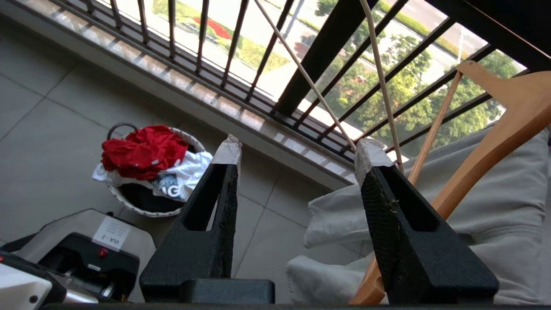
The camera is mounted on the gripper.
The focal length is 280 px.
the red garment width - 18 centimetres
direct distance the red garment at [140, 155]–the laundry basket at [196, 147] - 24 centimetres
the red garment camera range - 96 centimetres
